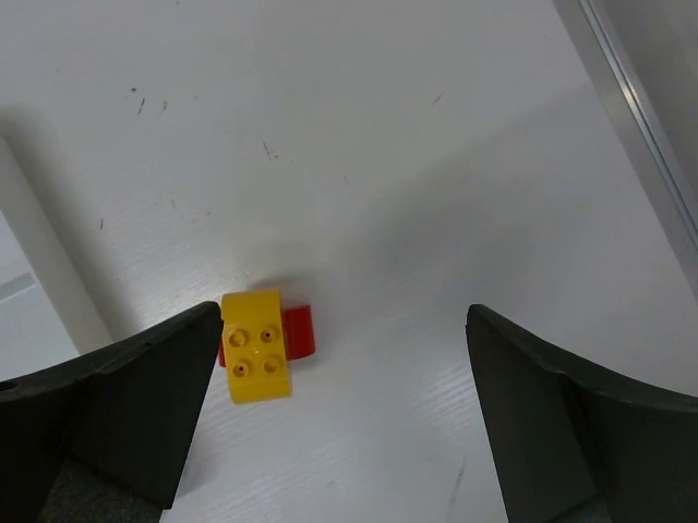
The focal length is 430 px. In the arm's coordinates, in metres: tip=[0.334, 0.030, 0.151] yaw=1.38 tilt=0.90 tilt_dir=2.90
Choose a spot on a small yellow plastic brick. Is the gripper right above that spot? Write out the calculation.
Small yellow plastic brick: at (253, 329)
Going straight down, the gripper lands at: (336, 293)
Gap right in the image ≈ -0.045 m
Gap up in the image ≈ -0.017 m
Image right, in the arm's axes = (cos(yaw), sin(yaw)) = (cos(1.38), sin(1.38)) = (0.190, 0.982)
Image up, in the arm's axes = (-sin(yaw), cos(yaw)) = (-0.982, 0.190)
Move = gap right × image right + gap up × image up = -0.045 × (0.190, 0.982) + (-0.017) × (-0.982, 0.190) = (0.008, -0.047) m
New position = tip + move = (0.334, 0.030) + (0.008, -0.047) = (0.342, -0.017) m
Length of the move = √(0.008² + (-0.047)²) = 0.048 m
Lined up (within 0.02 m)? 0.048 ≥ 0.02, so no
